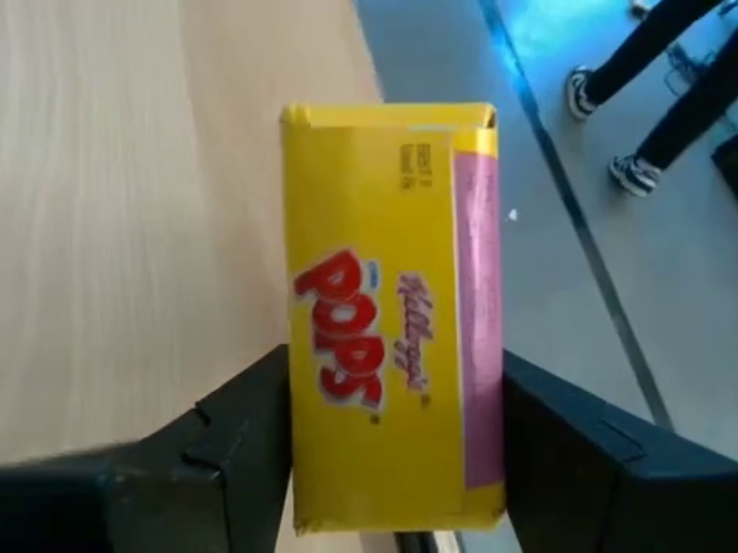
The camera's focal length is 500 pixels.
**Question:** In terms of distance from the camera, does the surface at (x=368, y=86) exceed the surface at (x=669, y=79)?
**Answer:** no

**Question:** Depth estimate for the surface at (x=566, y=54), please. [meters]
**Answer:** about 2.26 m

**Question:** So how much further back is the surface at (x=589, y=112) than the surface at (x=297, y=251), then in meters?
**Answer:** about 1.97 m

**Question:** Give me the direct distance from the surface at (x=628, y=363) to the surface at (x=297, y=251). [meters]
**Answer:** about 1.82 m

**Question:** I'm wondering how far the surface at (x=589, y=112) is from the surface at (x=566, y=54). [meters]
**Answer:** about 0.39 m

